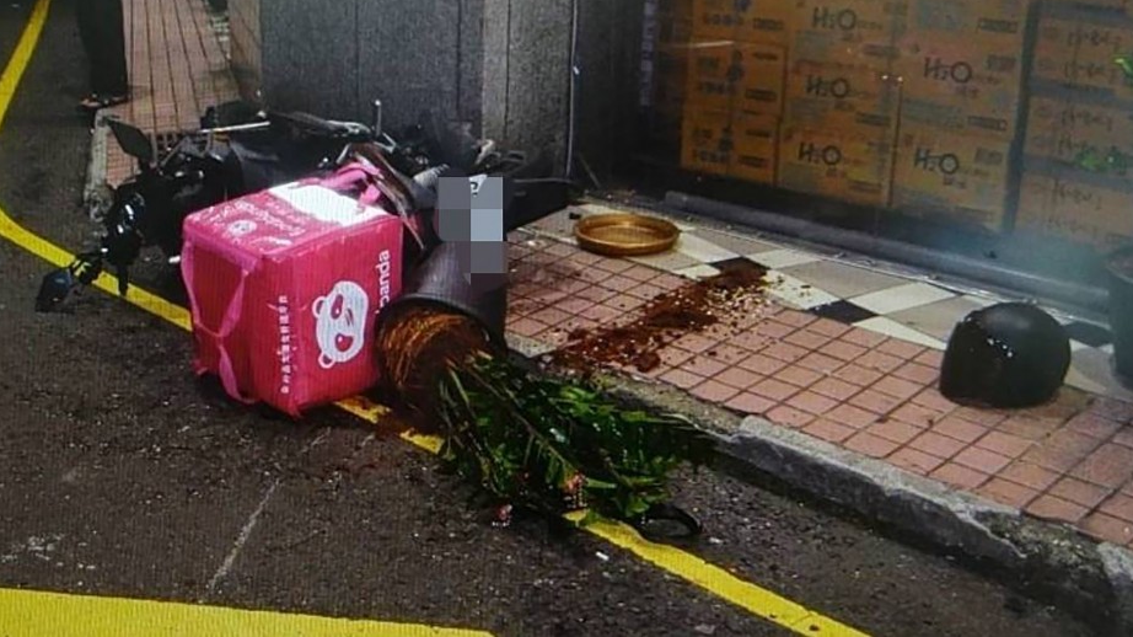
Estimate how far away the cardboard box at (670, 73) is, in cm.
827.3
